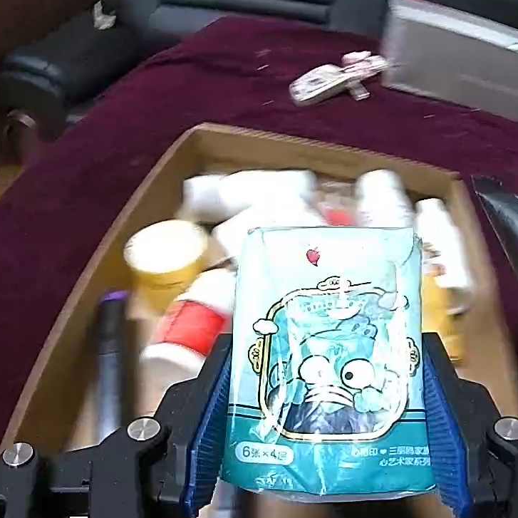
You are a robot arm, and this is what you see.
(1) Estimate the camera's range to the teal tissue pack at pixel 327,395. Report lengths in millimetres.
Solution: 101
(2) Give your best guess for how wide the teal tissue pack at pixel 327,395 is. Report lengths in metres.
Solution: 0.048
